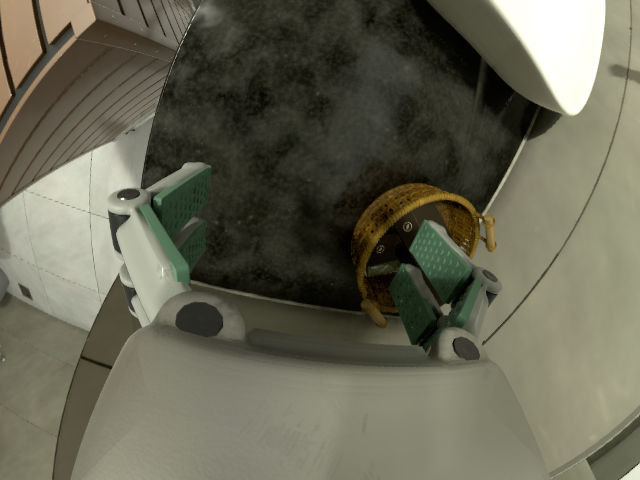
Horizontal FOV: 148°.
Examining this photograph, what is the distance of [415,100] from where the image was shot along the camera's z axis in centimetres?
25.9

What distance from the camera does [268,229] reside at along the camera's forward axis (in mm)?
315

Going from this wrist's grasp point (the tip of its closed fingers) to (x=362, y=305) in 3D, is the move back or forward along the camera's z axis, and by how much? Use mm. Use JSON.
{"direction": "forward", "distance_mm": 162}

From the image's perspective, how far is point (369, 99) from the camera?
0.250 m

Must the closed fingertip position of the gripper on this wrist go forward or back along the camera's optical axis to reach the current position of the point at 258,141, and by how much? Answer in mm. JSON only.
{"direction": "forward", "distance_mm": 123}

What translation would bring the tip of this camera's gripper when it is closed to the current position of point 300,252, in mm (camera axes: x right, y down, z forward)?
(-23, 20, 217)

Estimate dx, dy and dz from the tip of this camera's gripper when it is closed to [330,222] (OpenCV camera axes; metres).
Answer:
(0.018, -0.021, 0.201)

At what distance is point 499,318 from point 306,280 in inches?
12.78

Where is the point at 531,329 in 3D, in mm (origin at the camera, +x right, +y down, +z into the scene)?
(315, 133, 256)

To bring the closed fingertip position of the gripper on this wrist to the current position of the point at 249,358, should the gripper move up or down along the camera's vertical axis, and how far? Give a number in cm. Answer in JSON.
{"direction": "down", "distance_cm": 2.0}

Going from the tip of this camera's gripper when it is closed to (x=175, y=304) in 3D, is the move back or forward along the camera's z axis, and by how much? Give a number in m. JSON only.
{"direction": "back", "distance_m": 0.092}

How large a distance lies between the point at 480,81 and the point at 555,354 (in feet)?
1.326

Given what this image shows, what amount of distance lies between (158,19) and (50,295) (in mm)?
2145

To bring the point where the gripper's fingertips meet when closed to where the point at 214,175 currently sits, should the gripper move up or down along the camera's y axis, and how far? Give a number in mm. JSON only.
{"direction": "up", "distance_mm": 72}

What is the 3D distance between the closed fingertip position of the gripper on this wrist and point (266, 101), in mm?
184

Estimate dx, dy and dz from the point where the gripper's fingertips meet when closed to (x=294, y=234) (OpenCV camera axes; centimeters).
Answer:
(-3.0, -0.5, 19.9)

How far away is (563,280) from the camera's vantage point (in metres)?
0.228

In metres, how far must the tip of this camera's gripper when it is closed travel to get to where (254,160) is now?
0.174

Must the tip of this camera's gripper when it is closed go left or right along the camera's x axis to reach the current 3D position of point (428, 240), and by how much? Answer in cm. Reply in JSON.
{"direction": "right", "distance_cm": 6.0}

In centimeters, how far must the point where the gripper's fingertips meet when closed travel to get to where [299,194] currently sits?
17.9
